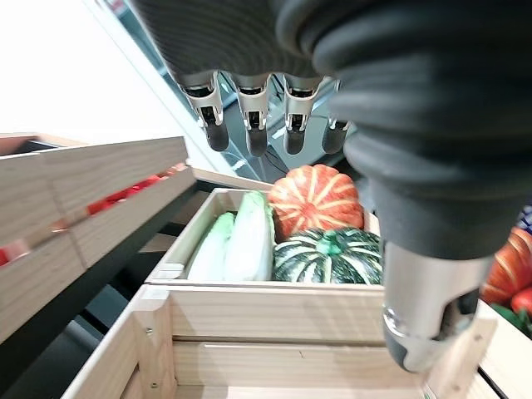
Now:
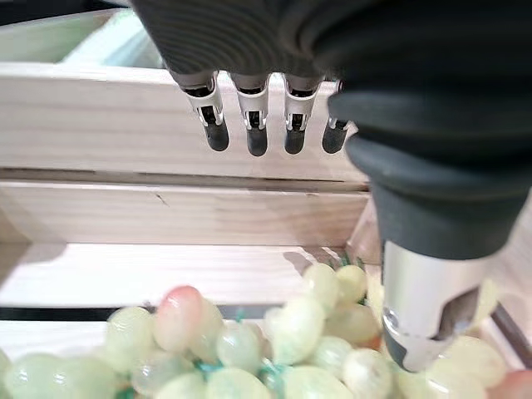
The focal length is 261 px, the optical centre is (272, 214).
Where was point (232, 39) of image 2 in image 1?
on the gripper
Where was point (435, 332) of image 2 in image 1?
on the gripper
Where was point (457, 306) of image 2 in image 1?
on the gripper
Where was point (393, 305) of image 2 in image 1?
on the gripper
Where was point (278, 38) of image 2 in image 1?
on the gripper
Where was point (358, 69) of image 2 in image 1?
on the gripper
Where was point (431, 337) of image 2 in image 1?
on the gripper
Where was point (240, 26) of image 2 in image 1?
on the gripper
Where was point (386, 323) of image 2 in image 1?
on the gripper
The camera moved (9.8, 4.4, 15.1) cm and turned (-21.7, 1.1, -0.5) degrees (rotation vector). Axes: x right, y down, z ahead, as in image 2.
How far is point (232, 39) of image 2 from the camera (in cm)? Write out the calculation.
In image 1: it moves with the camera, so can't triangulate
Depth ~ 6.7 cm
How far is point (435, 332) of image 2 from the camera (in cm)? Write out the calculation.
In image 1: it moves with the camera, so can't triangulate
Depth ~ 7.6 cm
